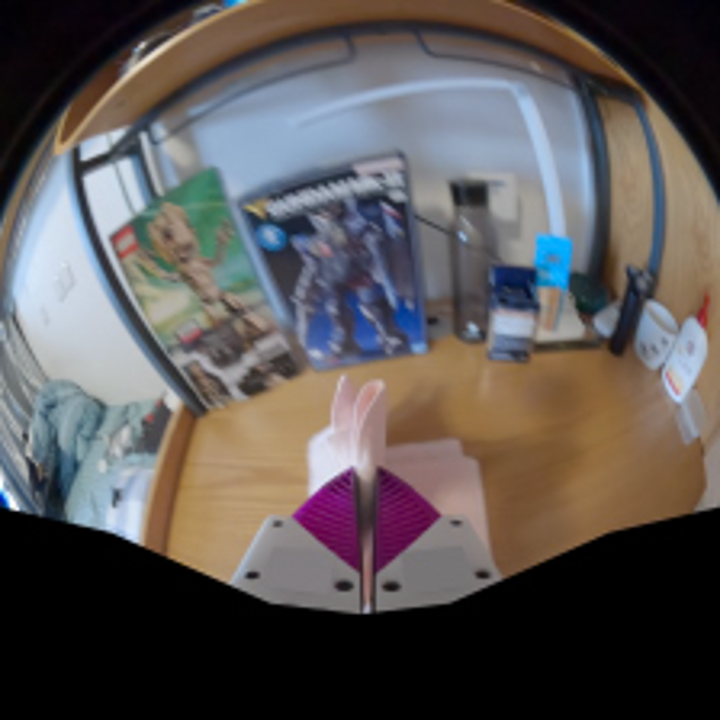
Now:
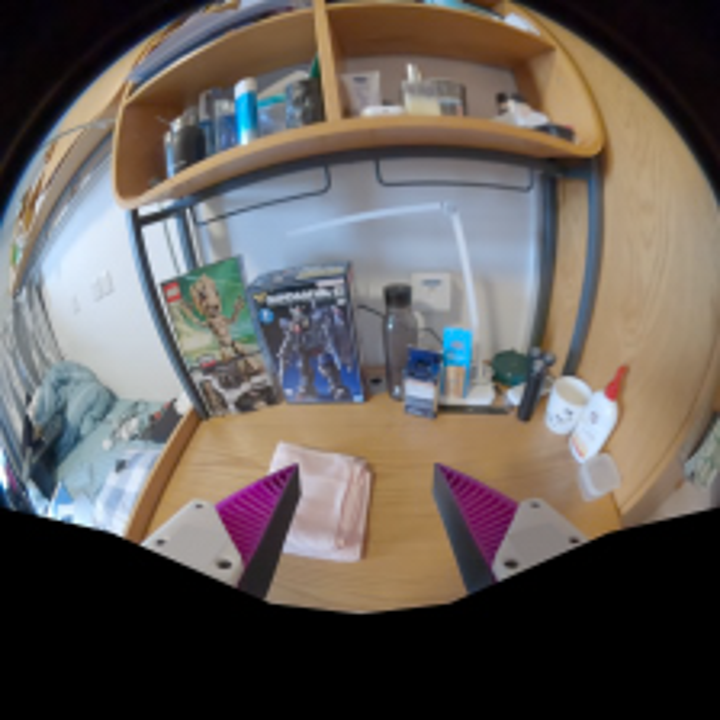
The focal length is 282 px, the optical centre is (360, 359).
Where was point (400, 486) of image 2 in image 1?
[519, 470]
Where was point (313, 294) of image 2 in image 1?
[350, 187]
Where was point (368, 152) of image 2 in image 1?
[404, 24]
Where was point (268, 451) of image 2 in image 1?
[300, 453]
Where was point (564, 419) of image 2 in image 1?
[659, 350]
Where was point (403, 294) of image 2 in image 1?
[477, 188]
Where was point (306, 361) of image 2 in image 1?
[342, 302]
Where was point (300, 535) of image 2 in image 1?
hidden
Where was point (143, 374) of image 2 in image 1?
[125, 371]
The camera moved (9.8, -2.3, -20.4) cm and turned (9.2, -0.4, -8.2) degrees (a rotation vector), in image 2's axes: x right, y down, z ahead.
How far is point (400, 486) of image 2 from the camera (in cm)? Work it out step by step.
Same point in image 1: (519, 470)
Lens distortion: too large to triangulate
Depth ≈ 45.2 cm
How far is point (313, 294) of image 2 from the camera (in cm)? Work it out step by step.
Same point in image 1: (350, 187)
Lens distortion: too large to triangulate
Depth ≈ 49.2 cm
